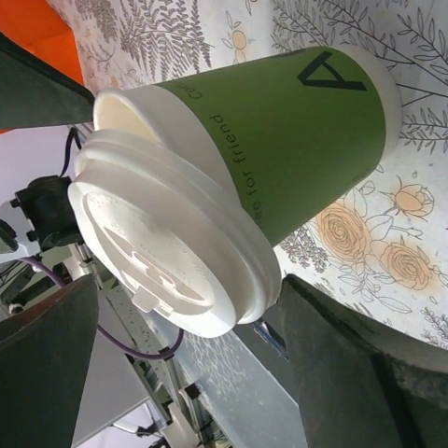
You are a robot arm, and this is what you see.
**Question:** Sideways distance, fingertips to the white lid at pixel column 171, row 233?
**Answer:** 0.5cm to the left

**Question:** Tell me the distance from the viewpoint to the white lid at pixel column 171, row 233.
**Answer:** 11.4cm

